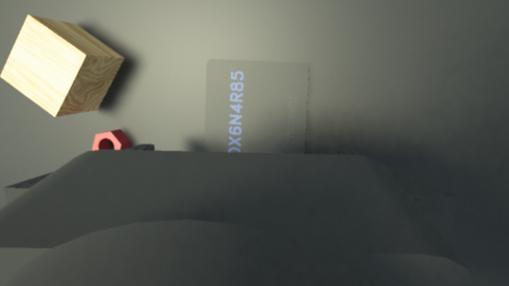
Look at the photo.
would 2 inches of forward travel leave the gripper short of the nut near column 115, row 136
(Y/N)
N
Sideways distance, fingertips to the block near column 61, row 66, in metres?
0.089 metres to the left
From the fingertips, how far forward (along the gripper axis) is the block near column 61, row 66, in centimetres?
~1.1 centimetres
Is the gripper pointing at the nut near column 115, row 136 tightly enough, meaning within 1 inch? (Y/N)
N
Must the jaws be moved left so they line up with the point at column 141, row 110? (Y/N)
Y
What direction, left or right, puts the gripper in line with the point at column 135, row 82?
left
